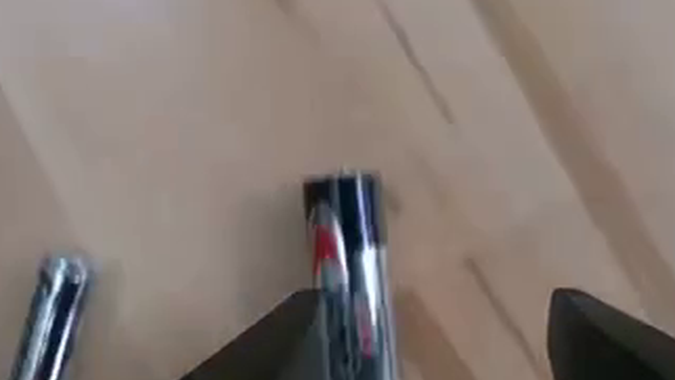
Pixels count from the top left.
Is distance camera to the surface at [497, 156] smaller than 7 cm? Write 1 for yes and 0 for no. 0
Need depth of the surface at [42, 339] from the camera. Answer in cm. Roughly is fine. 12
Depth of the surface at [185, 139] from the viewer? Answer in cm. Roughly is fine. 13
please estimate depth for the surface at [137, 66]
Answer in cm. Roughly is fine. 13
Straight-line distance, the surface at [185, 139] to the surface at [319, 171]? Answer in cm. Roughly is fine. 3
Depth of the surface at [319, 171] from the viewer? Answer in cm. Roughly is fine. 13
